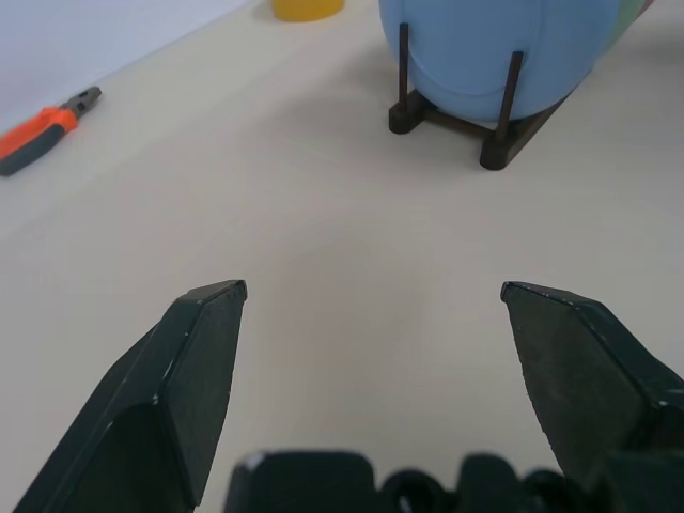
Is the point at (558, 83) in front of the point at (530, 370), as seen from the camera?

no

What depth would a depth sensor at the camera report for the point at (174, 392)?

6.2 centimeters

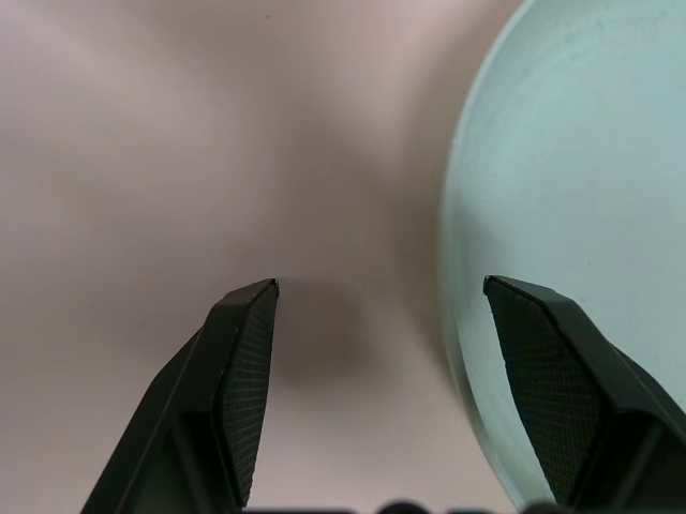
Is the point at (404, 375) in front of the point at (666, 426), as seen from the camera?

no

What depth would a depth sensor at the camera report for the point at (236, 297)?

8.4 centimeters

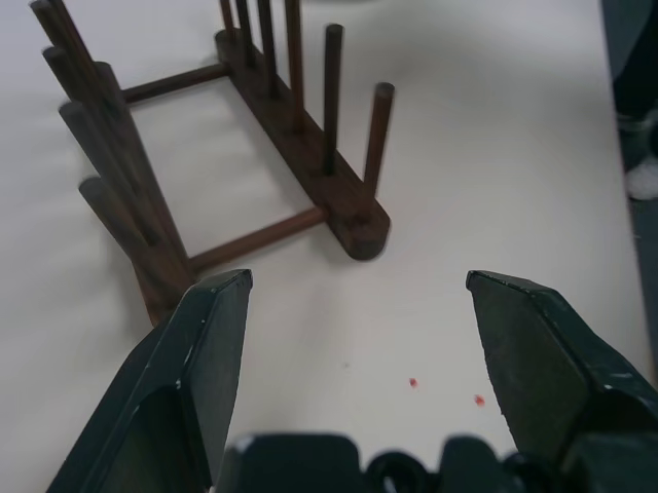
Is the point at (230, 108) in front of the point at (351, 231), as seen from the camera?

no

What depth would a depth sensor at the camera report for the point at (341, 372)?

16.5 centimeters

